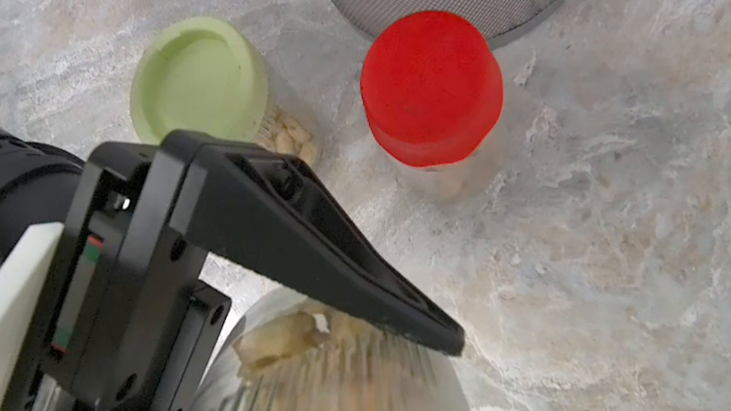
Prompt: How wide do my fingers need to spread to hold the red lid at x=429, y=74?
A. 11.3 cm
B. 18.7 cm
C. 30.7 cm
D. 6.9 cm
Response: D. 6.9 cm

